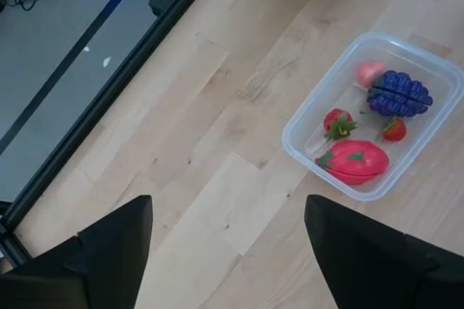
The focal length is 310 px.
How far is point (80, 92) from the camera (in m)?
1.639
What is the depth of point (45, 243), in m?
0.467
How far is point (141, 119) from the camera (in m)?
0.471
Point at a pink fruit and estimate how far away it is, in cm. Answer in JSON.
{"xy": [369, 68], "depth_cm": 36.4}
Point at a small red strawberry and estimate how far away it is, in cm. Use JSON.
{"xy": [395, 130], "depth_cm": 34.6}
